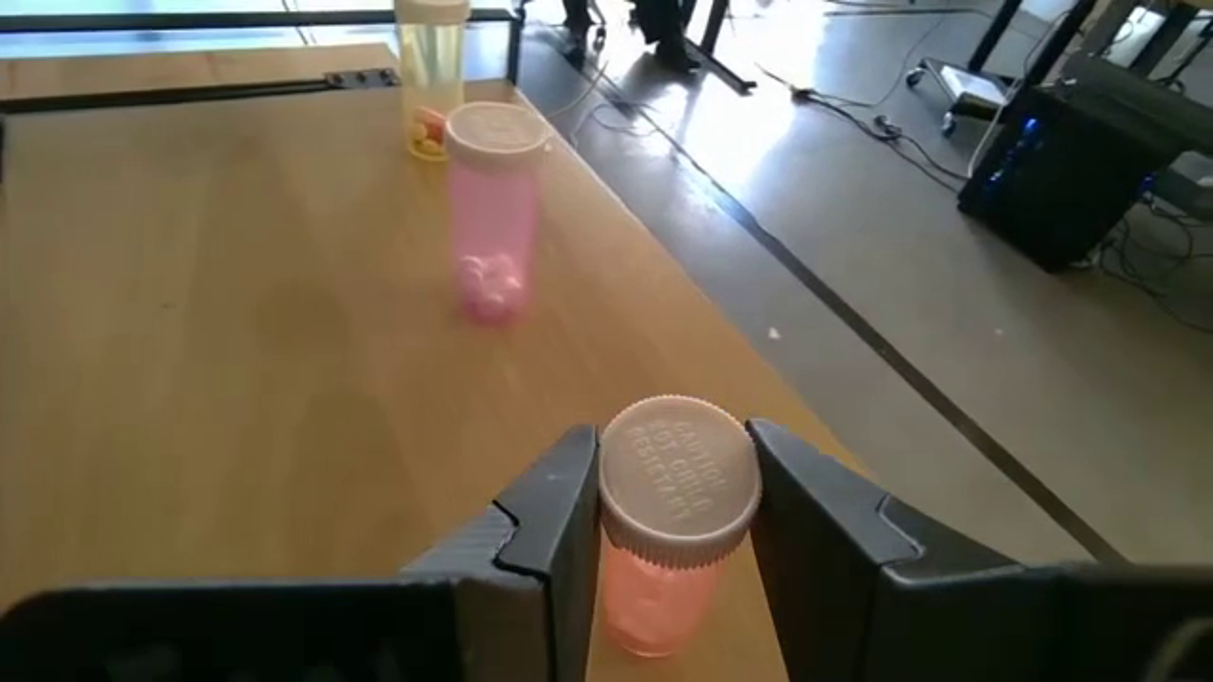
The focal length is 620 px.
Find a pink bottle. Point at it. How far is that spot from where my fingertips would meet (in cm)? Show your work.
Where the fingertips would meet: at (679, 445), depth ≈ 10.9 cm
Pink bottle: at (499, 131), depth ≈ 15.6 cm
Ahead = object depth − fingertip depth = 15.6 − 10.9 = 4.7 cm
Right of the fingertips ≈ -4.1 cm
Down from the fingertips ≈ -7.2 cm
Distance = √(ahead² + right² + down²) = √(4.7² + (-4.1)² + (-7.2)²) = 9.5 cm
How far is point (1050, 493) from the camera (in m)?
1.47
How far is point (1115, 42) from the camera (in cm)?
243.3
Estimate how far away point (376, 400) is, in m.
0.17
